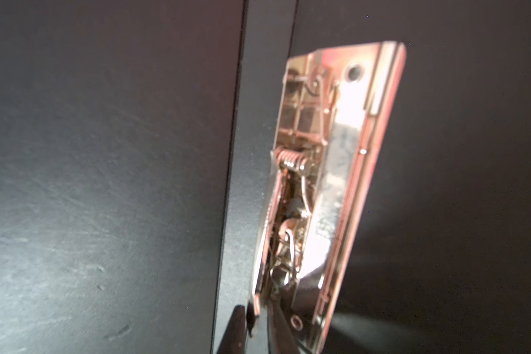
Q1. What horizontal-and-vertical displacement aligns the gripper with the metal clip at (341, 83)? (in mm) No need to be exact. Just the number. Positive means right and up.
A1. +28, +84

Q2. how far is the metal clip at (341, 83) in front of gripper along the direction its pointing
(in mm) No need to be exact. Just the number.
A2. 14

